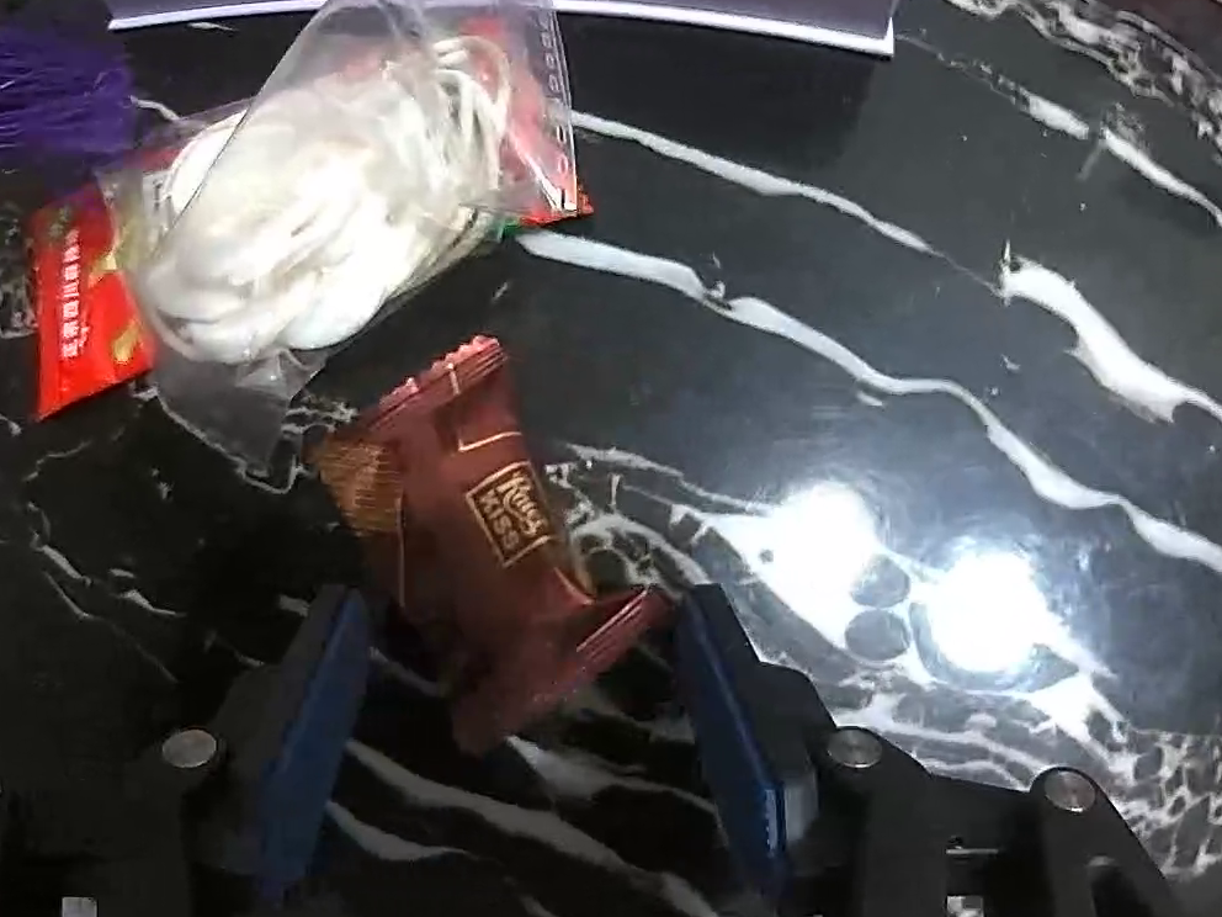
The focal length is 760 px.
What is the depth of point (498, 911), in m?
0.118
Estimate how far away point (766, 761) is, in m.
0.074
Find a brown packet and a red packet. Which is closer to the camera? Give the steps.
Brown packet: at (437, 483), depth ≈ 12.7 cm
Red packet: at (95, 344), depth ≈ 15.6 cm
Compare the depths: 12.7 < 15.6
Answer: brown packet
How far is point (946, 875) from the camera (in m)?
0.053
